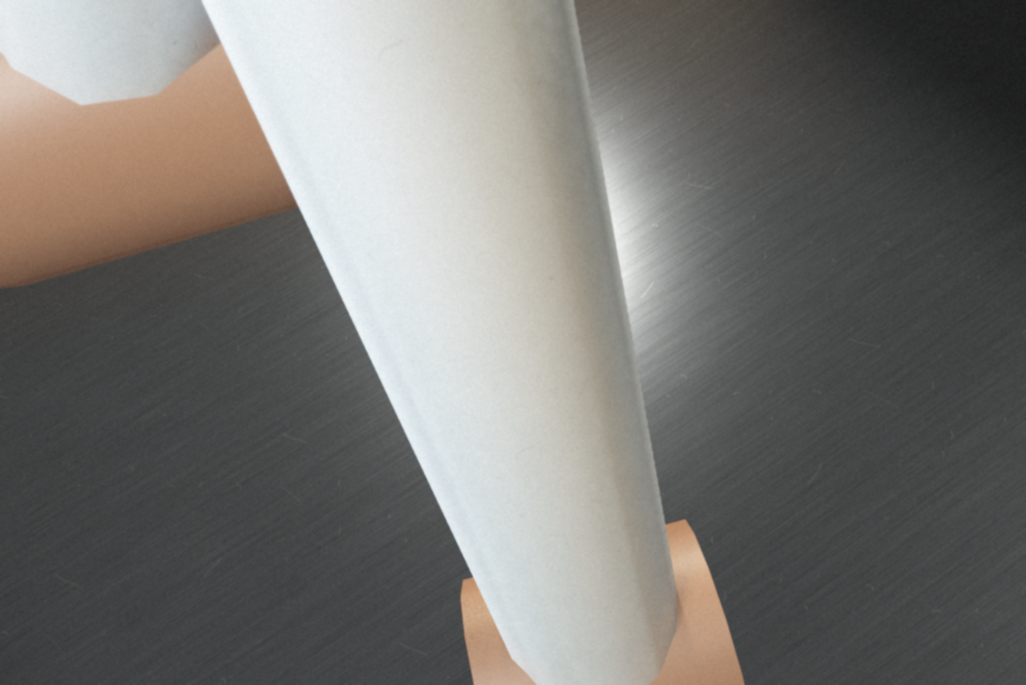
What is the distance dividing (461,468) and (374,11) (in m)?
0.146

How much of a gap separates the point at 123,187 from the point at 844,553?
0.539m

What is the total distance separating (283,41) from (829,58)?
0.789m

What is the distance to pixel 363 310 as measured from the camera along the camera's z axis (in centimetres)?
24.9

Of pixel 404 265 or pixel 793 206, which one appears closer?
pixel 404 265

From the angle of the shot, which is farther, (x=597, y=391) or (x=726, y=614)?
(x=726, y=614)

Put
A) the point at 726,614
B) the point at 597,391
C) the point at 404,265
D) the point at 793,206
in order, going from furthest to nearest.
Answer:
the point at 793,206 > the point at 726,614 > the point at 597,391 > the point at 404,265

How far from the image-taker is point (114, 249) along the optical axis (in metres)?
0.277

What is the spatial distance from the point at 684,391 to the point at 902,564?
19.0 cm

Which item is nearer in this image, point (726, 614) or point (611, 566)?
point (611, 566)

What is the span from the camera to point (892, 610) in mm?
624

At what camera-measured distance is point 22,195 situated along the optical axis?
250 millimetres

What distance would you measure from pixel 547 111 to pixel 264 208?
0.102 metres

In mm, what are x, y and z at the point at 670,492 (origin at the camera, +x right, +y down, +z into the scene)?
(111, 106, 689)

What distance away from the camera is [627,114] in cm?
88.1

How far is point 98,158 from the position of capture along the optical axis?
24.7 cm

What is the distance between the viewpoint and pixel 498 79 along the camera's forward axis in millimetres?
197

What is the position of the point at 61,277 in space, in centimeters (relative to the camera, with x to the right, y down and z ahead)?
(-41.3, -5.9, 89.3)

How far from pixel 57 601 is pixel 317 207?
622 millimetres

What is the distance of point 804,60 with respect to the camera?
2.885 ft

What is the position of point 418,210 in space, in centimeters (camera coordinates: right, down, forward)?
(-2.1, -2.9, 21.2)

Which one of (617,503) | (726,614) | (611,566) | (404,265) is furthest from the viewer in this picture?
(726,614)

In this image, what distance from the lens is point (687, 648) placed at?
404 millimetres
